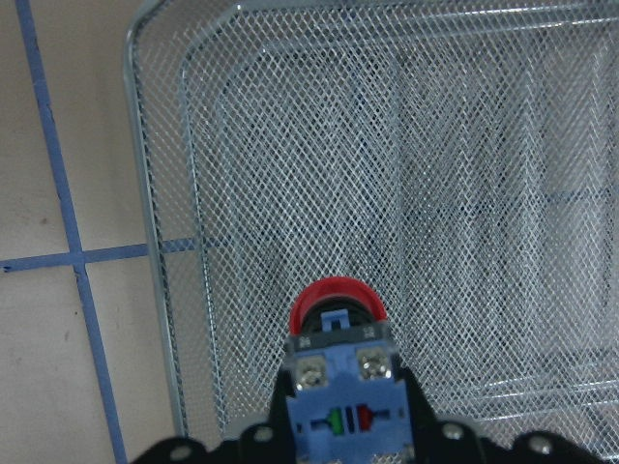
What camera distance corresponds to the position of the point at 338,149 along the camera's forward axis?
0.31 m

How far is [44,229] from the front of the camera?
0.35 meters

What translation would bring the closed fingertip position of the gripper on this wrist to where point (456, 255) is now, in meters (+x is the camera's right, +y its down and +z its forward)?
(0.092, -0.041, 0.166)

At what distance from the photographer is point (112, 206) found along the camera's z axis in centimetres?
35.2

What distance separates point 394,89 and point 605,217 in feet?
0.59

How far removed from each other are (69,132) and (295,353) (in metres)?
0.29

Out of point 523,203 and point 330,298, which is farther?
point 523,203

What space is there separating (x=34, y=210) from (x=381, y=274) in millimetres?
274

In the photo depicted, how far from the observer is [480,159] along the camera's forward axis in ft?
1.04

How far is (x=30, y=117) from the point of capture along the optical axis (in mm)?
336

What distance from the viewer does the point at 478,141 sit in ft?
1.03

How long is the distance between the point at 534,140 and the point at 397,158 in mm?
97

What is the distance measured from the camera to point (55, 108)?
1.103ft

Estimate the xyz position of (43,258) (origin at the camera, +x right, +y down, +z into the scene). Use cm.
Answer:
(-21.7, 2.3, 35.7)

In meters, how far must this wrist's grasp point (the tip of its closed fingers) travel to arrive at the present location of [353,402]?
0.03

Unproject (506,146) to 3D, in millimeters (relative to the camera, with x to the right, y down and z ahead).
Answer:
(135, -59, 316)

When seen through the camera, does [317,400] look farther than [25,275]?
No

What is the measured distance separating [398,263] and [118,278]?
0.736 feet

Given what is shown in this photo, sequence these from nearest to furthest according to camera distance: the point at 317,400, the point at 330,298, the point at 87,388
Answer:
the point at 317,400
the point at 330,298
the point at 87,388

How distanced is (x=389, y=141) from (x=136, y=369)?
0.916ft

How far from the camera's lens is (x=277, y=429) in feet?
0.40

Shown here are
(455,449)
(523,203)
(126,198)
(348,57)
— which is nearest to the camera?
(455,449)

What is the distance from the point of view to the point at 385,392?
5.07 inches

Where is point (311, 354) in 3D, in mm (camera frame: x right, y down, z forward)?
(-1, 38, 135)

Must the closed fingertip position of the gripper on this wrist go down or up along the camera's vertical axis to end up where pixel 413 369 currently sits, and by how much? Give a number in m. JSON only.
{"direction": "down", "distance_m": 0.044}

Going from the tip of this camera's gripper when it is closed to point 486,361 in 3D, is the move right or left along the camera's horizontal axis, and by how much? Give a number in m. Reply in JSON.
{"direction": "right", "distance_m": 0.115}
